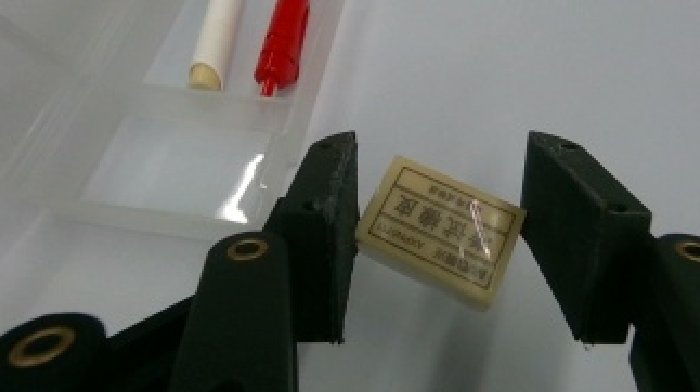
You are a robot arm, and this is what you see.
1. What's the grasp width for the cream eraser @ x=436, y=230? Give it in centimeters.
3.0
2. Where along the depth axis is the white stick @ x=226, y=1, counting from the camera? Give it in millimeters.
186
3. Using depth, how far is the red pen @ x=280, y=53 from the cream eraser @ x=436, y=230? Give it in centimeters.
9.9
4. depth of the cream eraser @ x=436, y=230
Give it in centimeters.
9.5
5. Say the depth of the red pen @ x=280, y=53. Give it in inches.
6.5
